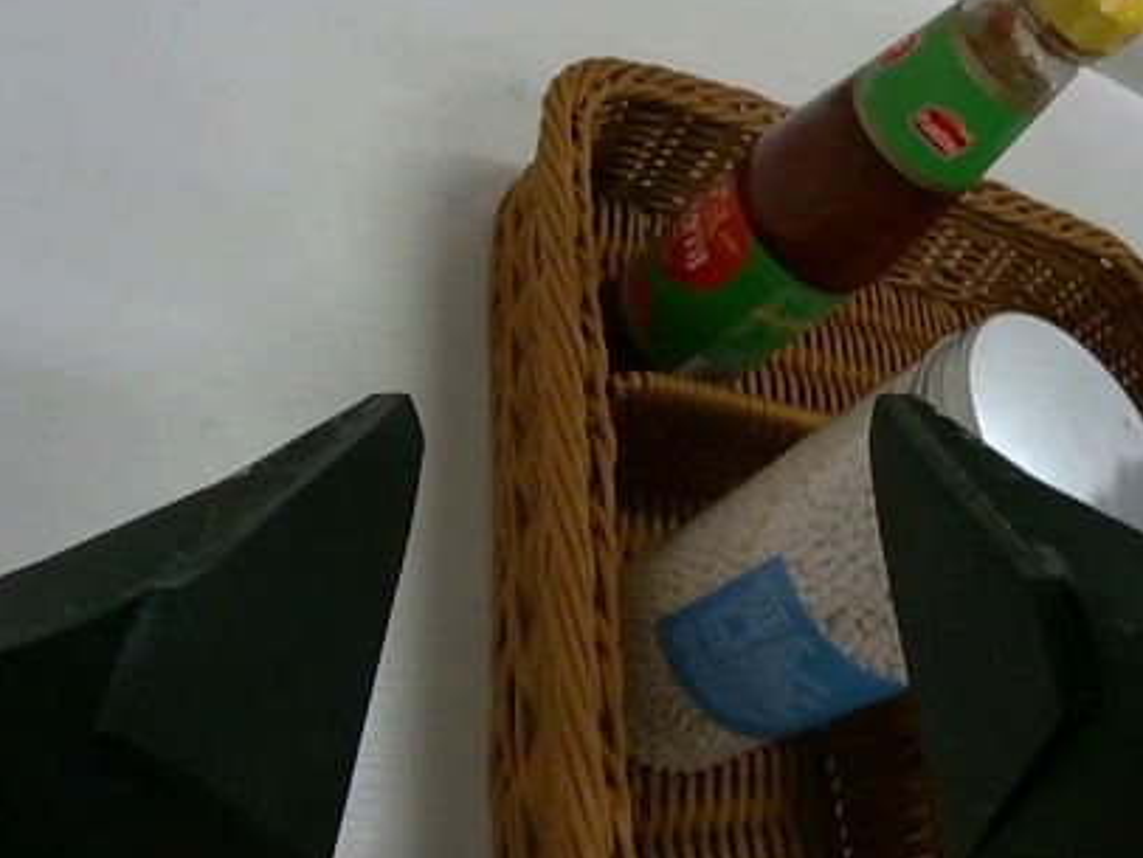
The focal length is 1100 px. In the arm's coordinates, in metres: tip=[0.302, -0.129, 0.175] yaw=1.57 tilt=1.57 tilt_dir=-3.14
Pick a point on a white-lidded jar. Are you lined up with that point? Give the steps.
White-lidded jar: at (761, 634)
Spot straight below the gripper: (289, 744)
Offset right in the picture ≈ 0.075 m
Offset up in the picture ≈ 0.013 m
Picture right, in the arm's axes = (cos(yaw), sin(yaw)) = (cos(1.57), sin(1.57)) = (0.001, 1.000)
Picture up, in the arm's axes = (-sin(yaw), cos(yaw)) = (-1.000, 0.001)
Move = offset right × picture right + offset up × picture up = 0.075 × (0.001, 1.000) + 0.013 × (-1.000, 0.001) = (-0.013, 0.075) m
Goal = tip + move = (0.302, -0.129) + (-0.013, 0.075) = (0.289, -0.054) m
Distance to move = √((-0.013)² + 0.075²) = 0.076 m
Lined up (within 0.02 m)? 0.076 ≥ 0.02, so no
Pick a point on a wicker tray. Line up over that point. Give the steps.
Wicker tray: at (798, 845)
Spot straight below the gripper: (289, 744)
Offset right in the picture ≈ 0.140 m
Offset up in the picture ≈ -0.007 m
Picture right, in the arm's axes = (cos(yaw), sin(yaw)) = (cos(1.57), sin(1.57)) = (0.001, 1.000)
Picture up, in the arm's axes = (-sin(yaw), cos(yaw)) = (-1.000, 0.001)
Move = offset right × picture right + offset up × picture up = 0.140 × (0.001, 1.000) + (-0.007) × (-1.000, 0.001) = (0.007, 0.140) m
Goal = tip + move = (0.302, -0.129) + (0.007, 0.140) = (0.309, 0.011) m
Distance to move = √(0.007² + 0.140²) = 0.140 m
Lined up before moving (within 0.02 m)? 0.140 ≥ 0.02, so no
